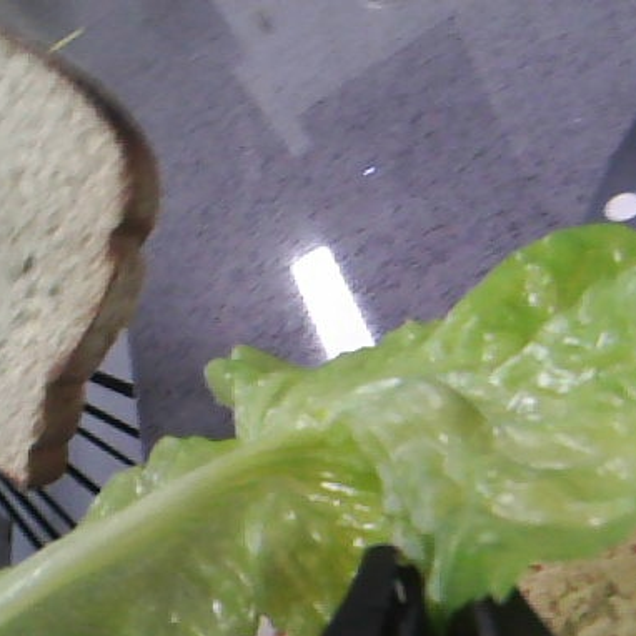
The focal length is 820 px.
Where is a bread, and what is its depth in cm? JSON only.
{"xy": [24, 182], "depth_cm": 25.3}
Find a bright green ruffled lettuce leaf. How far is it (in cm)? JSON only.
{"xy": [508, 433], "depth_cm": 11.6}
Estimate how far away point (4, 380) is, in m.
0.266
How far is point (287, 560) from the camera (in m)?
0.129
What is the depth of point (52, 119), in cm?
24.9
